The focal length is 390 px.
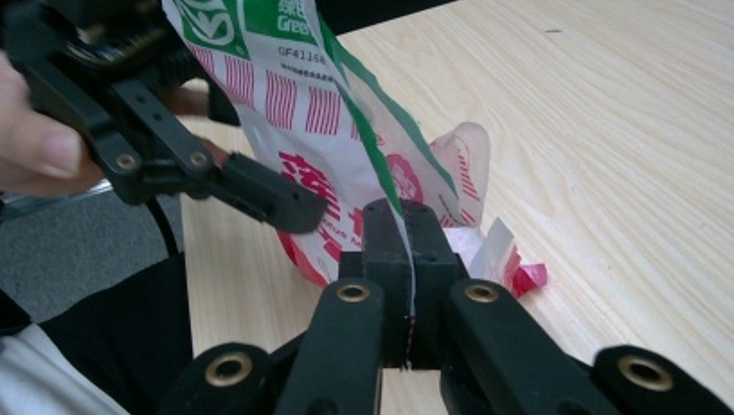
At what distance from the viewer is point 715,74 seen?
0.32 m

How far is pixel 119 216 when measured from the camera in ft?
3.83

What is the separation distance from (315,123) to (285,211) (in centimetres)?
5.4

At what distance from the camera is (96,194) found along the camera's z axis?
1.23 meters

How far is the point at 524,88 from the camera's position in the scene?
1.100ft

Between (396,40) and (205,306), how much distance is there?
1.035 ft

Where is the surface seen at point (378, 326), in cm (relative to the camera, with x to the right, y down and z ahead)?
(0.2, 2.0, 6.5)

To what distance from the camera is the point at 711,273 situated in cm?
22.0

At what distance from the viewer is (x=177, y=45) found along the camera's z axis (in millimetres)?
161

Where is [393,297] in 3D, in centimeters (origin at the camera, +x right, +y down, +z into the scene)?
(0.5, 1.9, 8.2)

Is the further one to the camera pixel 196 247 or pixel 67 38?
pixel 196 247

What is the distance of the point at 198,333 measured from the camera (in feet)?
0.75

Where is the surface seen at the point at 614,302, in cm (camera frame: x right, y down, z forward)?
(13.6, 5.2, 21.5)

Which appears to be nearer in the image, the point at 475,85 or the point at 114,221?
the point at 475,85

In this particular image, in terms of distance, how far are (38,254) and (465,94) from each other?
1.32 m

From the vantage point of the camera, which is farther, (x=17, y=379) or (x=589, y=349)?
(x=17, y=379)

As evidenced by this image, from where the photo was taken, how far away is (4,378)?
0.825 ft

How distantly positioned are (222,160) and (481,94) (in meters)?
0.25

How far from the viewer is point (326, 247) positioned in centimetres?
16.3

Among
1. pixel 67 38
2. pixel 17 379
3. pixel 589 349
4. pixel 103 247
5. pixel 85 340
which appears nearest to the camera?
pixel 67 38

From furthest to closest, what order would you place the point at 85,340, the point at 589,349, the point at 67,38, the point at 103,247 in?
the point at 103,247
the point at 85,340
the point at 589,349
the point at 67,38

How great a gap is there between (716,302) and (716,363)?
0.04 m

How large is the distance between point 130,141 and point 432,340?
0.13 m
